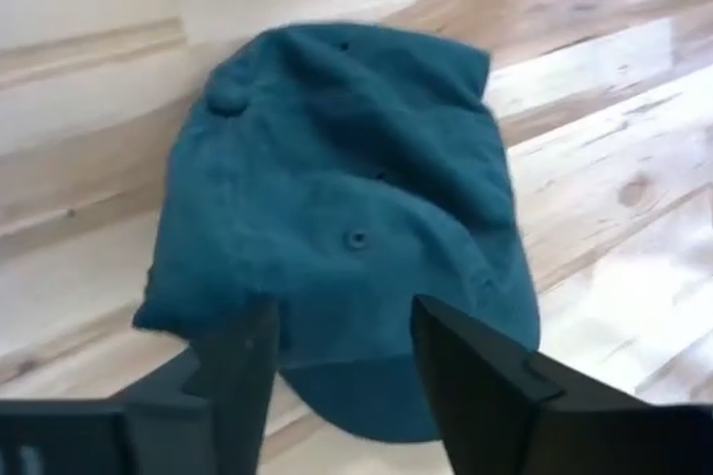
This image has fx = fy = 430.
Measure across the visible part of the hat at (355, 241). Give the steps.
True size ~ 18.3 cm
Opposite edges: (318, 412), (402, 32)
Apparent size = sqrt((402 - 318)**2 + (412 - 32)**2) = 389 px
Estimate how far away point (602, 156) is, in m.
0.285
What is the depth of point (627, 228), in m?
0.306
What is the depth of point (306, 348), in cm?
13.3
